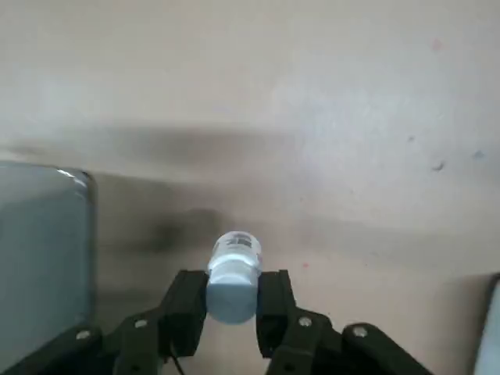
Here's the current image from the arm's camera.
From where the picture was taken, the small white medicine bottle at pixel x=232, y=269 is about 0.133 meters away.
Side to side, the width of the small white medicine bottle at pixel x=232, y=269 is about 0.021 meters.
